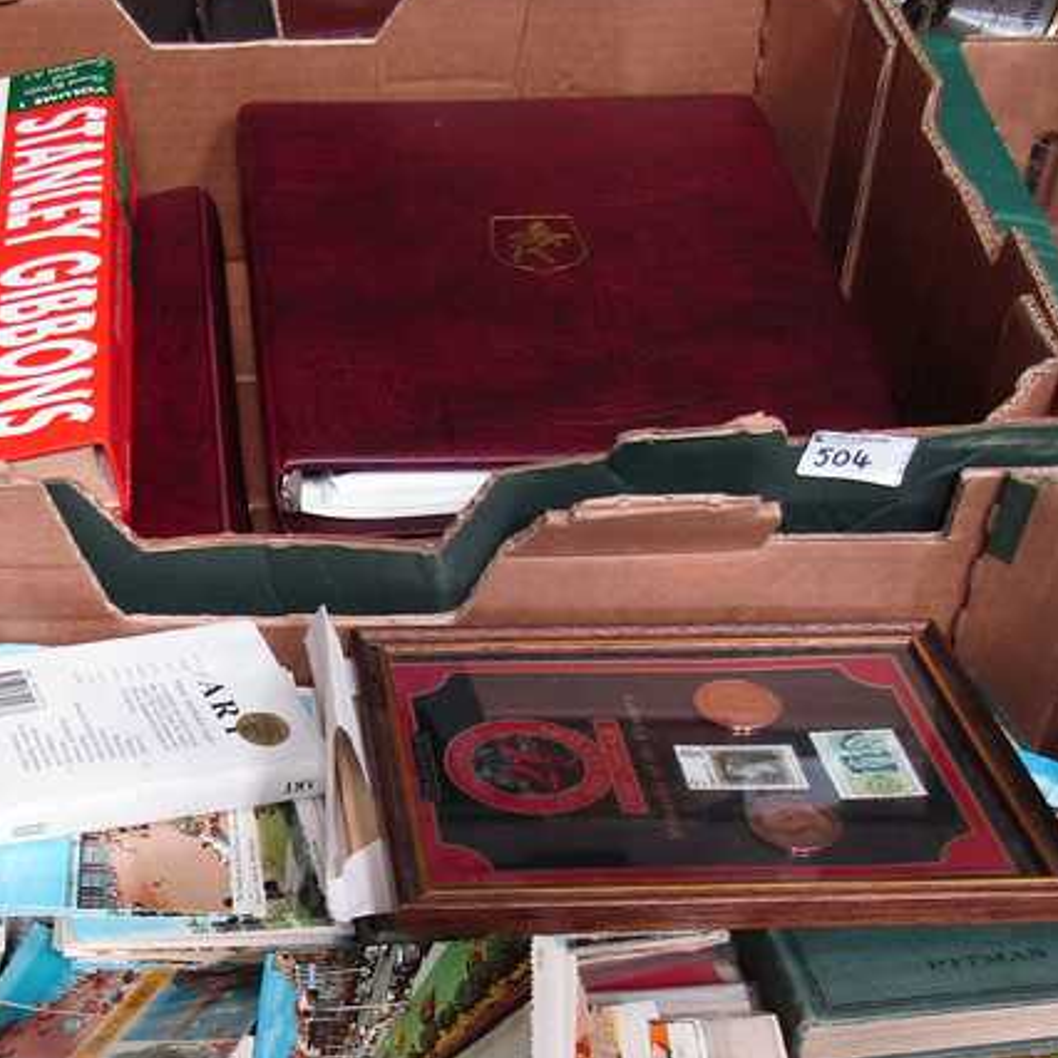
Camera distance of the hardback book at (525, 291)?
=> 78.3cm
